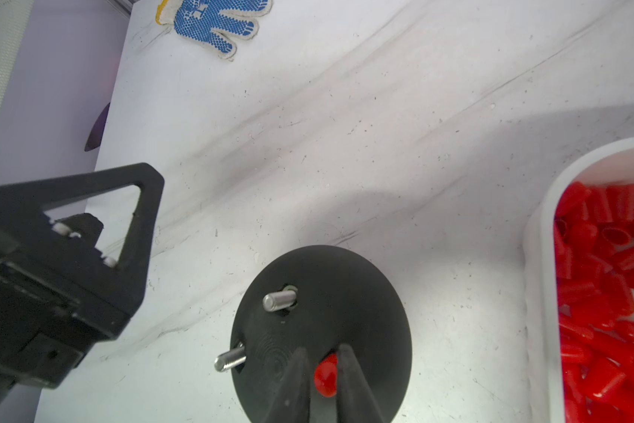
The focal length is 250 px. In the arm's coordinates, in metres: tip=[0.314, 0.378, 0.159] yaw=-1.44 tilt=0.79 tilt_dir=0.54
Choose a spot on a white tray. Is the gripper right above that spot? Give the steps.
White tray: at (602, 166)
Going straight down, the gripper lands at: (345, 344)
Offset right in the image: about 0.140 m
Offset up in the image: about 0.091 m
Image right, in the arm's axes = (cos(yaw), sin(yaw)) = (cos(-1.44), sin(-1.44)) = (0.130, -0.991)
Image up, in the arm's axes = (-sin(yaw), cos(yaw)) = (0.991, 0.130)
Move = offset right * image right + offset up * image up = 0.140 * (0.130, -0.991) + 0.091 * (0.991, 0.130) = (0.108, -0.127) m
Target = tip + move = (0.314, 0.378) + (0.108, -0.127) = (0.422, 0.251) m
Distance to move = sqrt(0.108^2 + (-0.127)^2) = 0.167 m
Lined up (within 0.02 m)? 0.167 >= 0.02, so no
